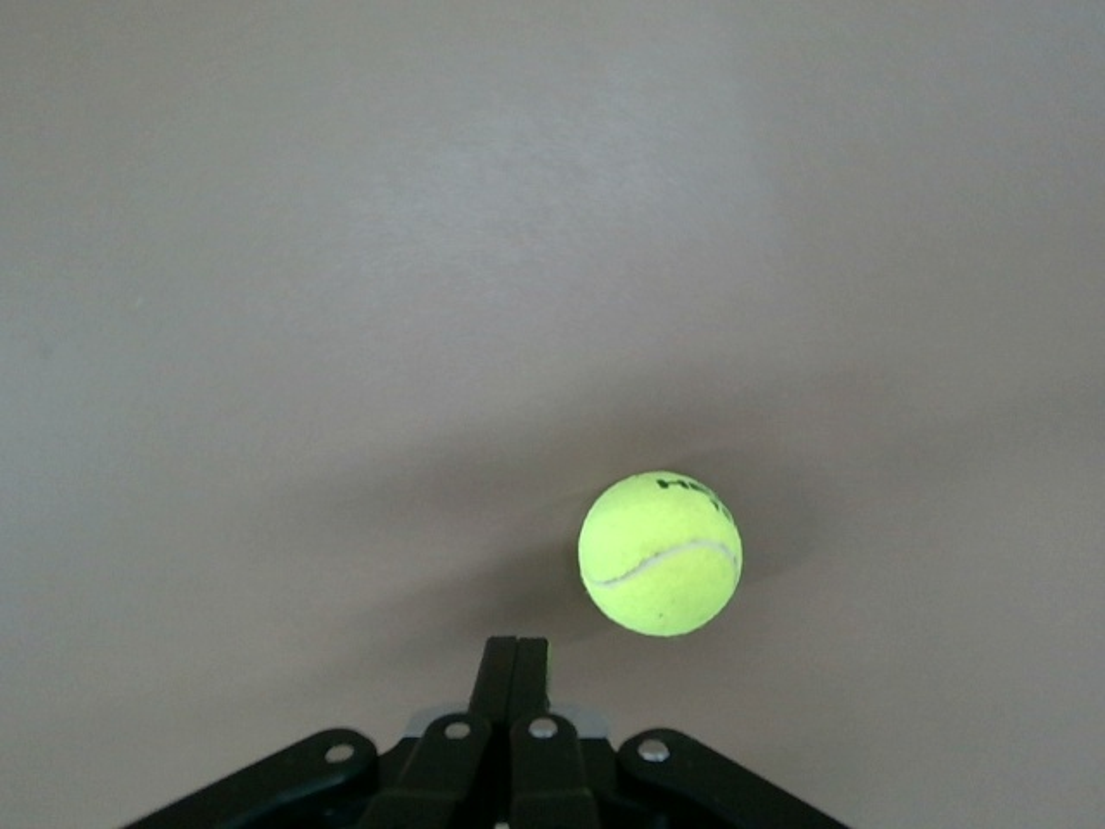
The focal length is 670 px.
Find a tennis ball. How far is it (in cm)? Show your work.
Pixel: (662, 560)
Opposite edges: (660, 472), (660, 636)
Size in pixels = 636 - 472 = 164 px
Actual size ~ 6.5 cm
Depth = focal length * actual size / size in pixels = 670 * 6.5 / 164 = 26.6 cm
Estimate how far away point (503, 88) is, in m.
0.268
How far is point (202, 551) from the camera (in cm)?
29.6
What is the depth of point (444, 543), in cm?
29.8
